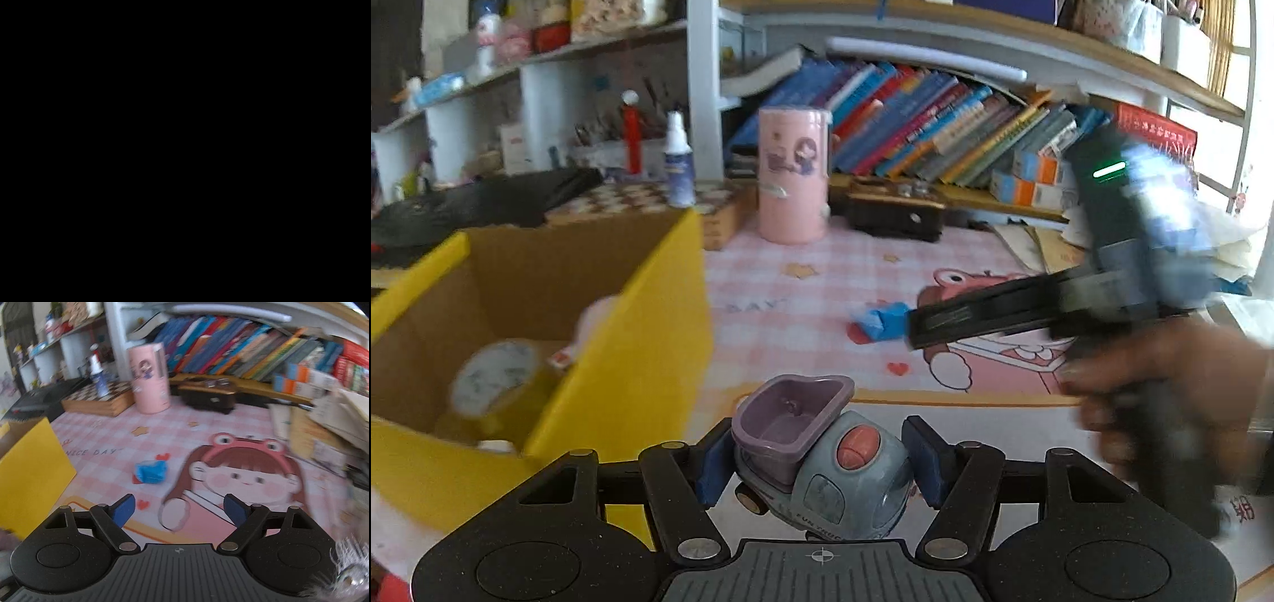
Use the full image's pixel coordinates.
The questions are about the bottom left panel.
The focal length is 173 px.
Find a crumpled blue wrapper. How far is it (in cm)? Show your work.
Position in the image: (151, 473)
Edge pixels: (134, 472), (166, 471)
Size in pixels = sqrt((166 - 134)^2 + (472 - 471)^2) = 32 px
Actual size: about 4.4 cm
Distance = focal length * actual size / size in pixels = 173 * 4.4 / 32 = 23.8 cm
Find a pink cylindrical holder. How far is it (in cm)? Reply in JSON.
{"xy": [150, 378], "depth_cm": 33.0}
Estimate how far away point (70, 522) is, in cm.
6.4
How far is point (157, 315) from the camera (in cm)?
35.3
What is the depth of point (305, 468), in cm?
22.0
